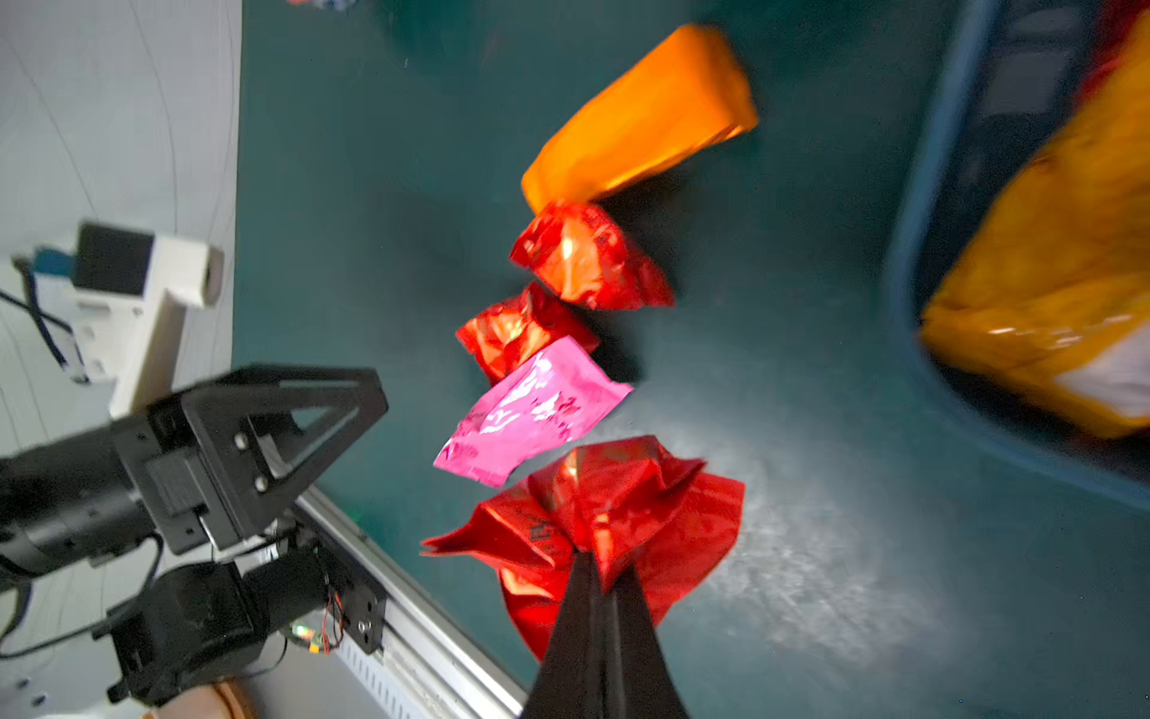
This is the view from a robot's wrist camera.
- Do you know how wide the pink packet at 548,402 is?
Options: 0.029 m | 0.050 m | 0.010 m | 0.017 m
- 0.050 m
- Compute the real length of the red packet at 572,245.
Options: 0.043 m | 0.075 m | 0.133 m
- 0.075 m
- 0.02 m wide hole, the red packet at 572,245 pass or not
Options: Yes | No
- No
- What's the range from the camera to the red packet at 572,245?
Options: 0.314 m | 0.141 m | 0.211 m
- 0.211 m
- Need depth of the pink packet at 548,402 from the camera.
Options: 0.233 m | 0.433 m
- 0.233 m
